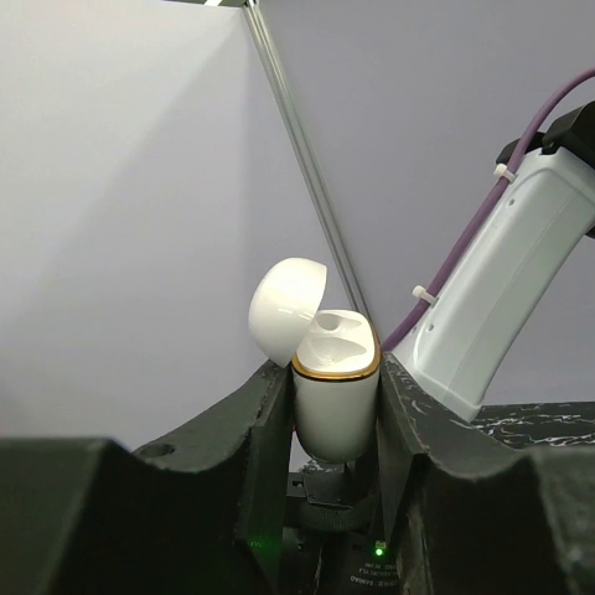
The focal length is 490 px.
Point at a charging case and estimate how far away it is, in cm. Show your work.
Location: (331, 346)
Opposite edges: (281, 261), (365, 449)
Apparent span = √((365 - 281)² + (449 - 261)²) = 206 px
True span ≈ 5.3 cm
Distance = focal length · true span / apparent span = 490 · 5.3 / 206 = 12.6 cm
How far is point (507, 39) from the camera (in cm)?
75.7
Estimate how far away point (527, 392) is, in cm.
88.9
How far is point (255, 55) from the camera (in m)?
1.026
